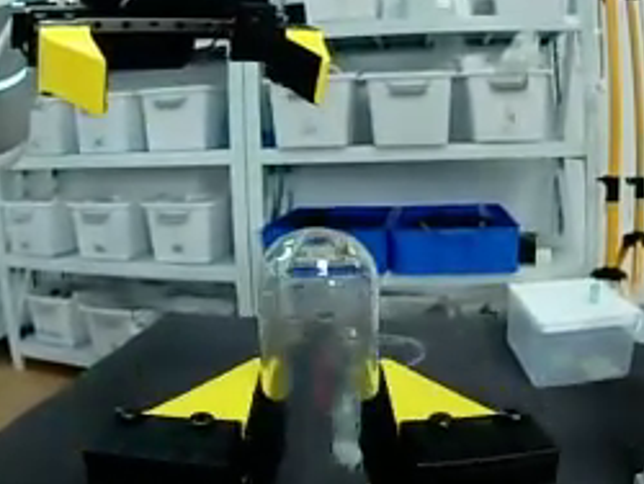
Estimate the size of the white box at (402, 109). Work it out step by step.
True span ≈ 24.3 cm
Edge pixels: (372, 109), (449, 109)
Span in pixels = 449 - 372 = 77 px
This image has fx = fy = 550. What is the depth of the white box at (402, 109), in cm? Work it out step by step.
Depth = focal length * true span / span in pixels = 550 * 24.3 / 77 = 173.6 cm
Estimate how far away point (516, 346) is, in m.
0.506
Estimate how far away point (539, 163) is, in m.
2.207
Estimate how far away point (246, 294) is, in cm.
188.0
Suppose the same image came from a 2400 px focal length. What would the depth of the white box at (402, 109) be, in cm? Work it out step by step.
Depth = focal length * true span / span in pixels = 2400 * 24.3 / 77 = 757.4 cm
